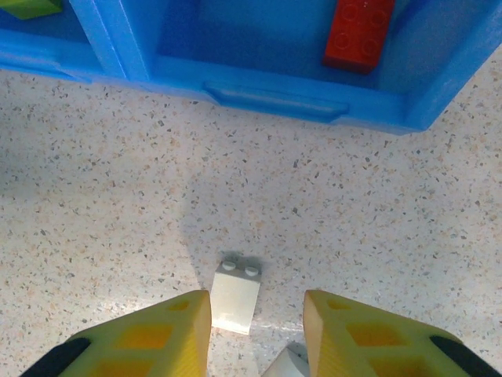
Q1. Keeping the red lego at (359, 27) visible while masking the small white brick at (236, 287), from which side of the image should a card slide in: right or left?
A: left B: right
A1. A

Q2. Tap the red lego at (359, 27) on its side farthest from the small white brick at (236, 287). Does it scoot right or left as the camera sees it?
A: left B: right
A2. A

